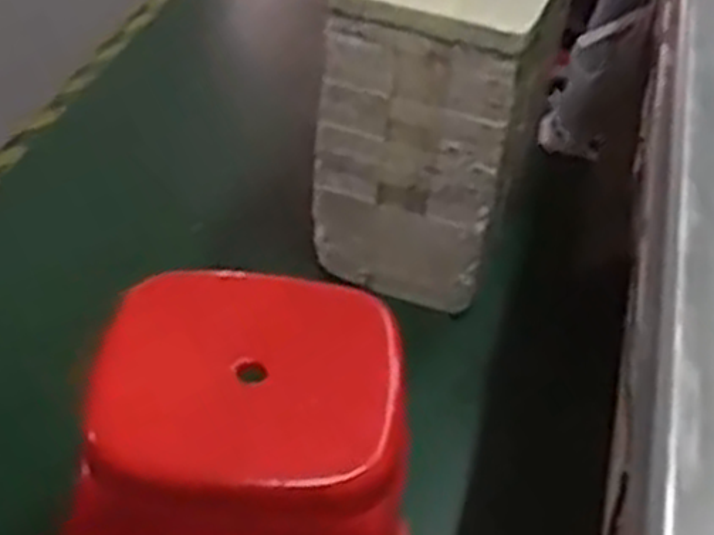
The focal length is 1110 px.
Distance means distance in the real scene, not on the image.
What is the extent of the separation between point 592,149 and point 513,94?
490 millimetres

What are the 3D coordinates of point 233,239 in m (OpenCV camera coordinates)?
(-0.245, -0.056, 2.178)

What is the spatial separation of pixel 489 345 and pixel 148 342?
2.520 ft

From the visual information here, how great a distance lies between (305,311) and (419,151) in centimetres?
62.1

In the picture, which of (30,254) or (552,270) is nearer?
(552,270)

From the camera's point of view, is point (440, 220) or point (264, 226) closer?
point (440, 220)

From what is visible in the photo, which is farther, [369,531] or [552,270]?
[552,270]

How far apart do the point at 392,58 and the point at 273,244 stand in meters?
0.715

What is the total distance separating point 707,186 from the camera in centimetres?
72.6

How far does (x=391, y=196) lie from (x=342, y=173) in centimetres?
8.8

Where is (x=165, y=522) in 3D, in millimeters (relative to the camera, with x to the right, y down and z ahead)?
(-168, 223, 959)

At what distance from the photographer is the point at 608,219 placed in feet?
5.374

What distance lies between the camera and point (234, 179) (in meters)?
2.160

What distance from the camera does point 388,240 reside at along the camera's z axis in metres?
1.702

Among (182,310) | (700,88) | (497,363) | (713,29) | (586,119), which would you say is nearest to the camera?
(700,88)

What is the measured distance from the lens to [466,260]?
1675 millimetres

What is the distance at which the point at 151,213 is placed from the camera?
2112 mm

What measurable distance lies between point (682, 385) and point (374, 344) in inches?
18.52

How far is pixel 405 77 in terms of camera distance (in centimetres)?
154.0

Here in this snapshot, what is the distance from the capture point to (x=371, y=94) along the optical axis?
1563mm

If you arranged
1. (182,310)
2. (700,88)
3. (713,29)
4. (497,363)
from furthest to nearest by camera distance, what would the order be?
(497,363), (182,310), (713,29), (700,88)

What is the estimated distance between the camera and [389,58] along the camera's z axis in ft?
5.009

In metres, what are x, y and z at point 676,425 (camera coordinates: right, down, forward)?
(0.157, 0.078, 0.557)
